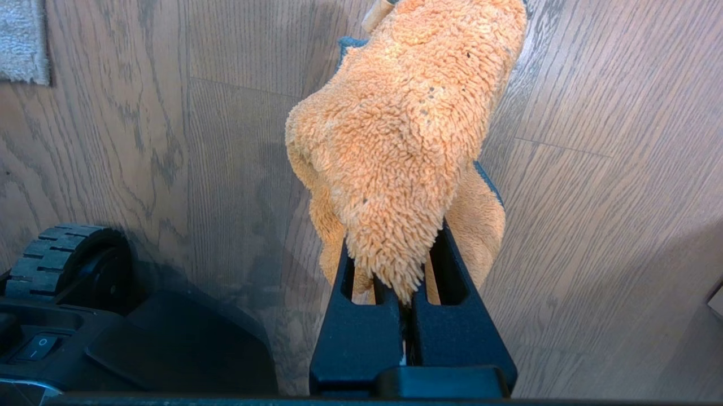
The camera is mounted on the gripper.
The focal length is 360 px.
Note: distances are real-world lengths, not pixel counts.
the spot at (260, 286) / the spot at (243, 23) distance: 35 cm
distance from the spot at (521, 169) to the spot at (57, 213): 62 cm
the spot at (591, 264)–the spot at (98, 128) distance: 67 cm
